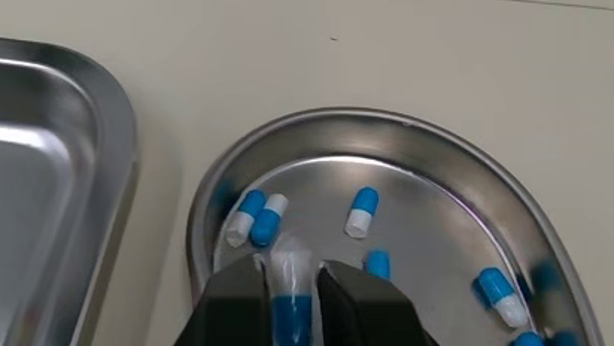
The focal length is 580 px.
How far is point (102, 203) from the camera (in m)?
0.19
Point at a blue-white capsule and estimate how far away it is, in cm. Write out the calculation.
Position in the image: (505, 302)
Edges: (484, 271), (521, 325)
Size in the image = √((521 − 484)² + (325 − 271)²) = 65 px
True size ≈ 2.0 cm
Depth = focal length × true size / size in the image = 580 × 2.0 / 65 = 17.8 cm
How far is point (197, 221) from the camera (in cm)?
18.2
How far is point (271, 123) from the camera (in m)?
0.20
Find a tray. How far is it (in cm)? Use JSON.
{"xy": [456, 215], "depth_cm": 20.6}
